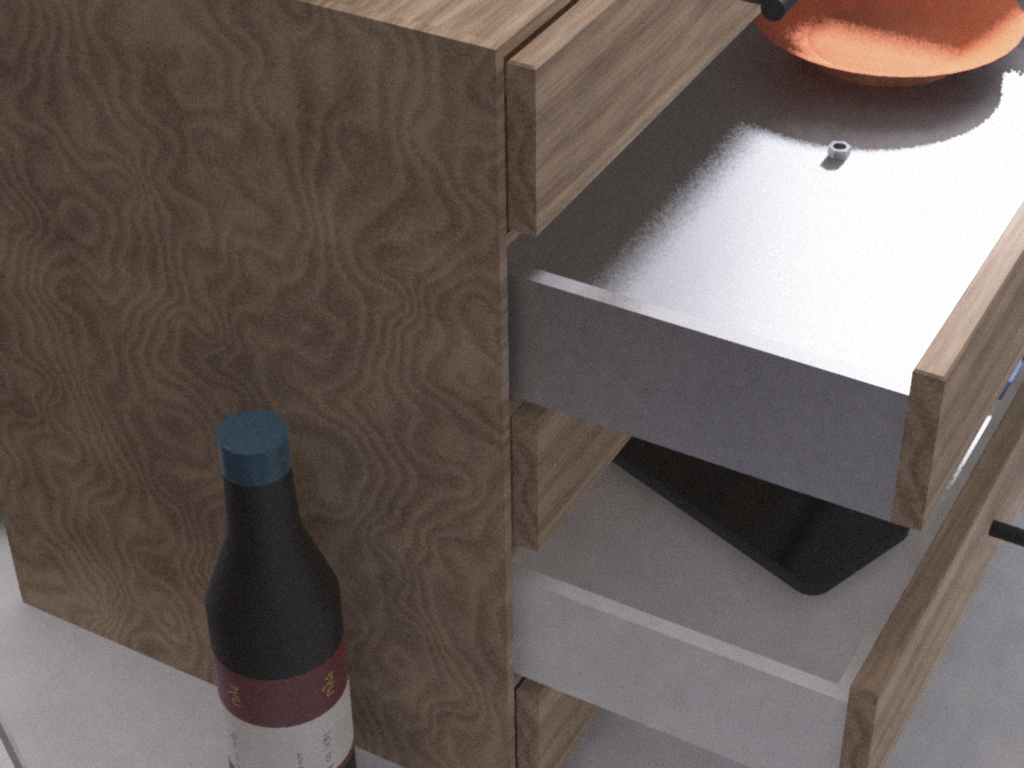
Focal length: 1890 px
Q1. How much more remote from the camera is the point at (828, 35) than the bottle @ (275, 613) in inches?
A1. 7.7 in

Q2. How much more remote from the camera is the plate @ (897, 37) than the point at (411, 592) in inches?
A2. 5.7 in

Q3. dist the plate @ (897, 37) to the nut @ (839, 150) in inches?
A3. 5.1 in

Q4. Would the point at (8, 118) be more than 80 in from the camera in this shot? Write 1 for yes and 0 for no.
A4. 0

